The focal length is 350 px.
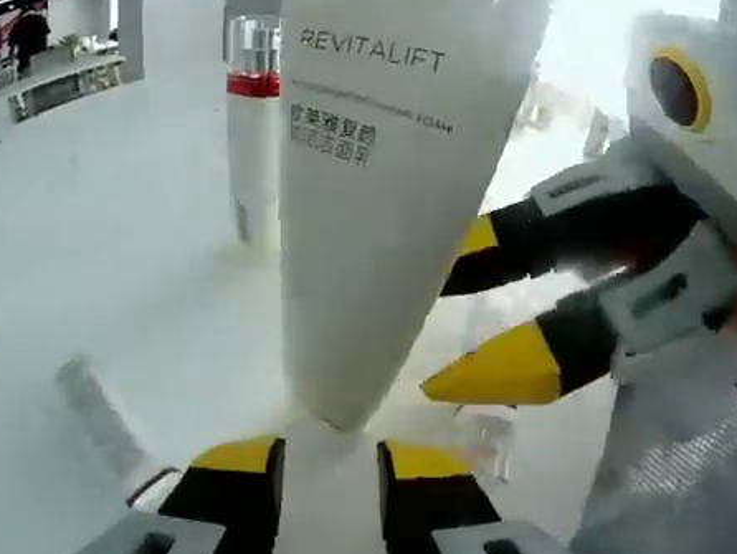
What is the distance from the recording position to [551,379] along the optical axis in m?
0.092

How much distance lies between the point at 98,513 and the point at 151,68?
272.0cm

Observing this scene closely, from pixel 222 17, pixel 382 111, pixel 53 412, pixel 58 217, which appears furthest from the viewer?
pixel 222 17

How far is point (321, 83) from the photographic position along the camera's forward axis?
6.3cm

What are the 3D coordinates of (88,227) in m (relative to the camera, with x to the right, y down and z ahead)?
(-0.247, -0.046, 0.235)

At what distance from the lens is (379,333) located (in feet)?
0.337

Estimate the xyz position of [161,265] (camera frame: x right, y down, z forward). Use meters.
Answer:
(-0.148, -0.009, 0.219)

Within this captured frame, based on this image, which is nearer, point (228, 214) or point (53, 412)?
point (53, 412)

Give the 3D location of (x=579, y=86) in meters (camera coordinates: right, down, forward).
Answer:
(1.286, -1.118, 1.578)

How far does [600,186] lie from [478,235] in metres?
0.059

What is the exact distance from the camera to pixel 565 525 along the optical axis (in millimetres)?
131

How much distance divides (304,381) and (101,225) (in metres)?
0.248

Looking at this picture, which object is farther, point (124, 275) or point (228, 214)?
point (228, 214)

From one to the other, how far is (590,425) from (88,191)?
0.493 metres

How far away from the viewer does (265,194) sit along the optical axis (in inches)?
8.15

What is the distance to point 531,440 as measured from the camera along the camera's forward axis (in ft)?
0.559

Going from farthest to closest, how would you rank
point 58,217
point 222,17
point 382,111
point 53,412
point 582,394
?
point 222,17
point 58,217
point 582,394
point 53,412
point 382,111

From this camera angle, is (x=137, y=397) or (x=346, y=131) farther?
(x=137, y=397)

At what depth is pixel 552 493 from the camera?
146 mm

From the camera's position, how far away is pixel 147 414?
0.465ft

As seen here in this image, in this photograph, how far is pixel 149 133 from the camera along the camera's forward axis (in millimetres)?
404

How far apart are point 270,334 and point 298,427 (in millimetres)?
60

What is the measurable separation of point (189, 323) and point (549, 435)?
22.8 centimetres
